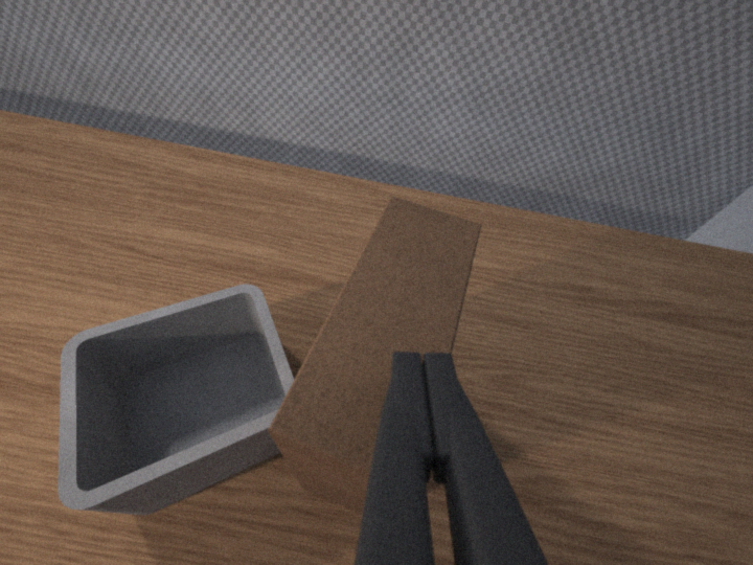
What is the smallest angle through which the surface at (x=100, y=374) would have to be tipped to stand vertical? 0 deg
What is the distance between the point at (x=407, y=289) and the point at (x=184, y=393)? 0.196 meters
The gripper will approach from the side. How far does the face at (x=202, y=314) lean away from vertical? 0 deg
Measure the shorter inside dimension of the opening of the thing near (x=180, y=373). 0.081 meters
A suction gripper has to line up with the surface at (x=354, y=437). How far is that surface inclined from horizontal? 0 deg
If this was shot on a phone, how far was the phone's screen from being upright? 53 deg
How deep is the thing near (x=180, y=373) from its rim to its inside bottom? 0.057 meters
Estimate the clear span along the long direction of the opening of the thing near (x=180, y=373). 0.095 meters
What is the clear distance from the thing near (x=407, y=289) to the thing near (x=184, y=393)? 0.014 meters
